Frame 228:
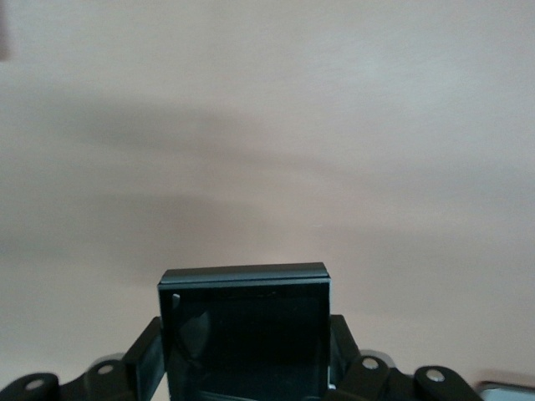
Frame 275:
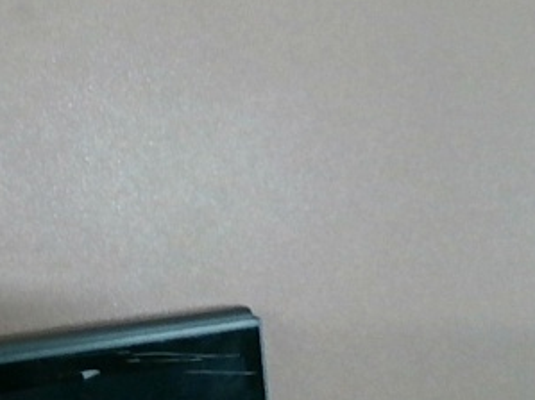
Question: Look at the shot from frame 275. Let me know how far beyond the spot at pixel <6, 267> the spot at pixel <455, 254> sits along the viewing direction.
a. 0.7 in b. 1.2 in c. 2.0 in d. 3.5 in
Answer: c.

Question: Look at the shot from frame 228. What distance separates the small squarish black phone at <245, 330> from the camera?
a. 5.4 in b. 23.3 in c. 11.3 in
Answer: a.

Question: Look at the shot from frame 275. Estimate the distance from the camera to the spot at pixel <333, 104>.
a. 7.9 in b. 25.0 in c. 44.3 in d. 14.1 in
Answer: a.

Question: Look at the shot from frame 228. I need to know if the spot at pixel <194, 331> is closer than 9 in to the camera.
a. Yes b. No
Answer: a.

